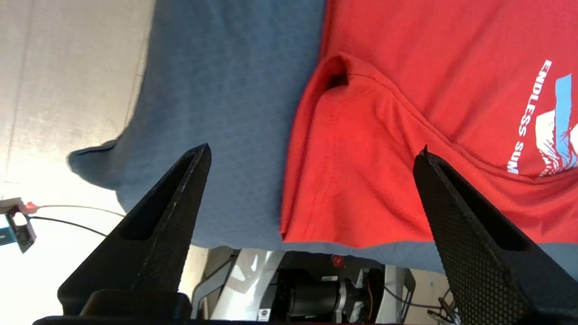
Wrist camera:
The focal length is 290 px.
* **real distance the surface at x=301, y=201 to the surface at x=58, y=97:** 0.698 m
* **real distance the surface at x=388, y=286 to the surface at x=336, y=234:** 0.570 m
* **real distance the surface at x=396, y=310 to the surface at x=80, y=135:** 0.867 m
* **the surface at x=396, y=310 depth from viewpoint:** 0.732 m
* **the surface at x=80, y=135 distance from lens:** 0.661 m
